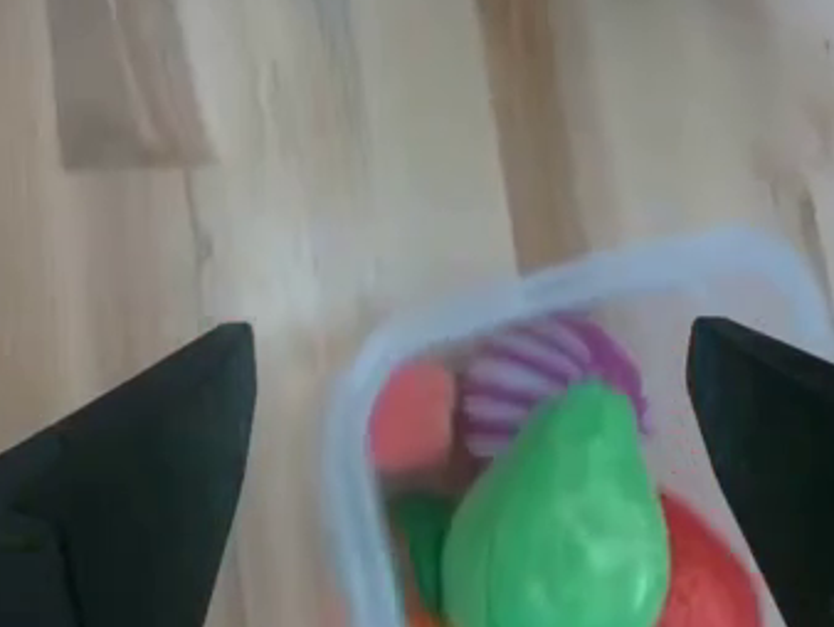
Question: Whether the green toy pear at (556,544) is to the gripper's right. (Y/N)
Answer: Y.

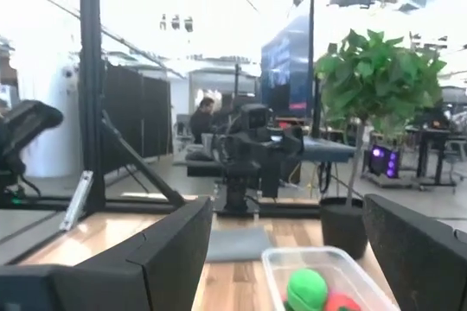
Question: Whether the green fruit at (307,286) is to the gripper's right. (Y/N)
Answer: Y.

